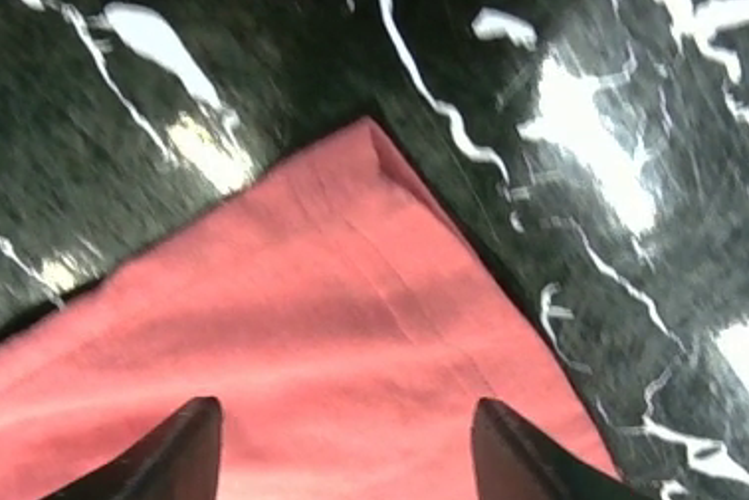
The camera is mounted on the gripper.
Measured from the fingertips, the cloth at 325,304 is 39 mm away.
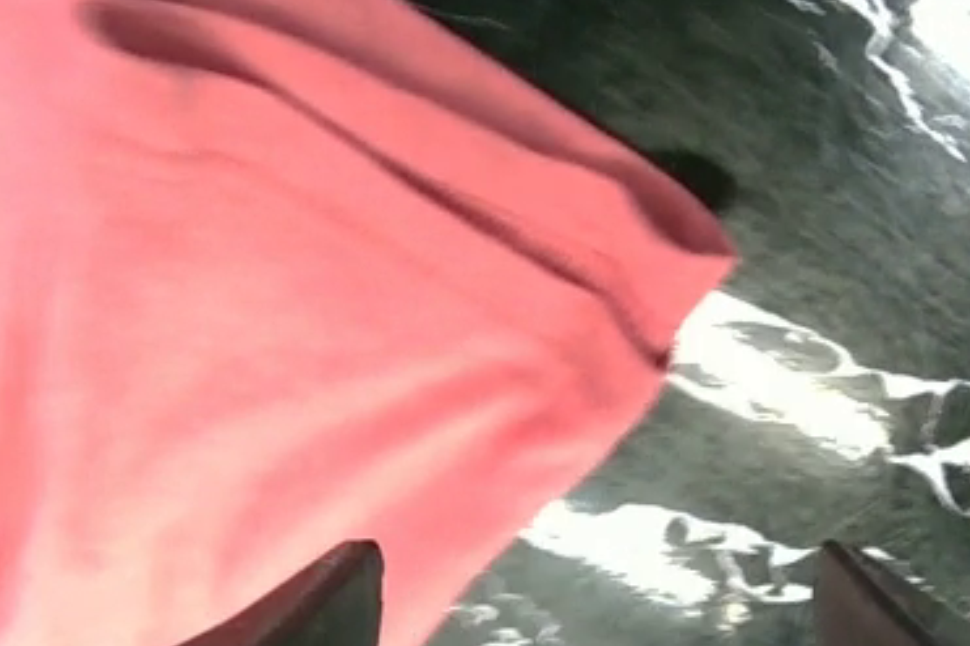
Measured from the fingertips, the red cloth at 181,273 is 108 mm away.
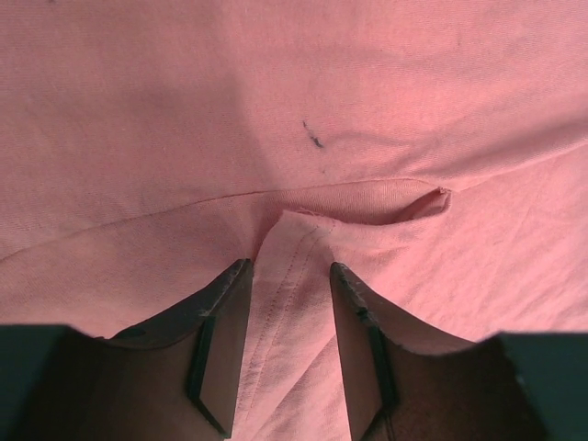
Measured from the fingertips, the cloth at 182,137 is 68 mm away.
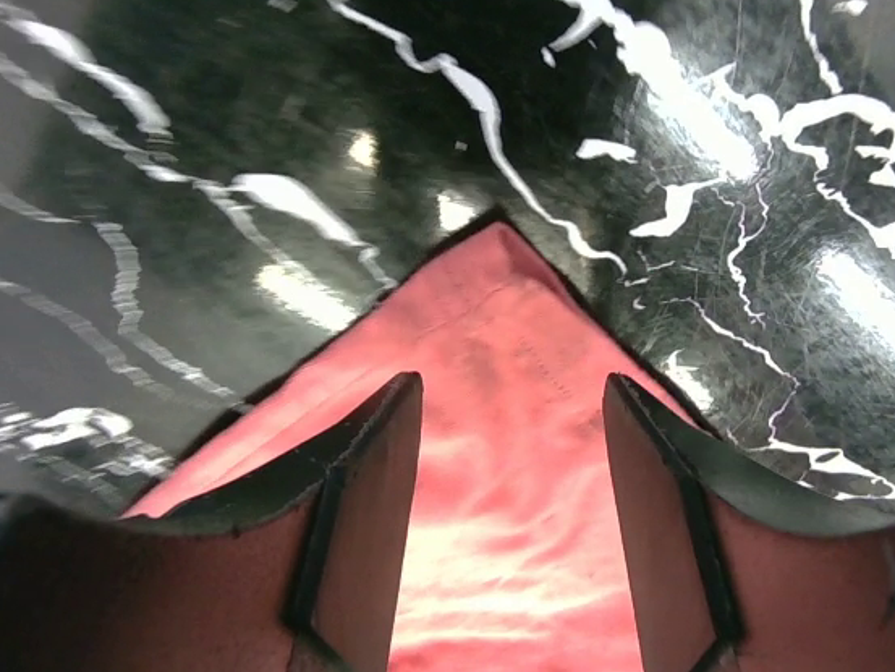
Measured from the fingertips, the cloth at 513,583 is 121 mm away.
